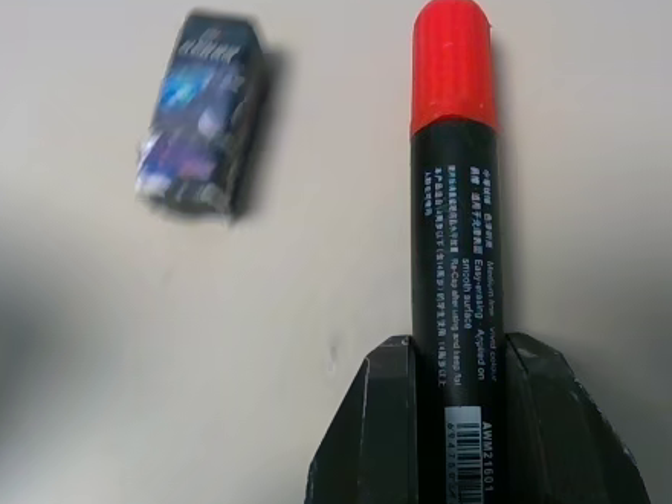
The width of the tiny dark block near <205, 113> is 21mm.
The red marker near <452, 231> lies at roughly 116mm from the camera.
The real-world length of the tiny dark block near <205, 113> comes to approximately 45mm.
